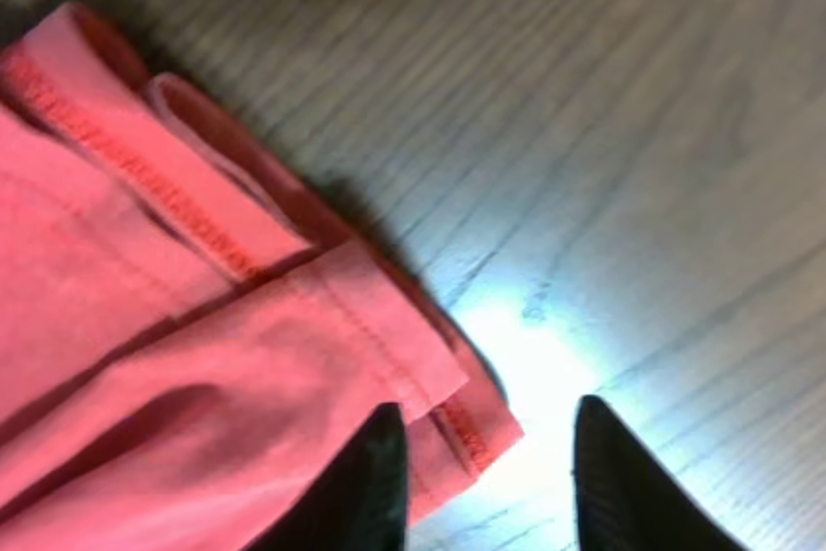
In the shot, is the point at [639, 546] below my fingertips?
yes
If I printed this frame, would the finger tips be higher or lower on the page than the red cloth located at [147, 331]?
lower
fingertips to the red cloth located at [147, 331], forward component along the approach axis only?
6 cm
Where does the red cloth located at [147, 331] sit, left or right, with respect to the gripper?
left
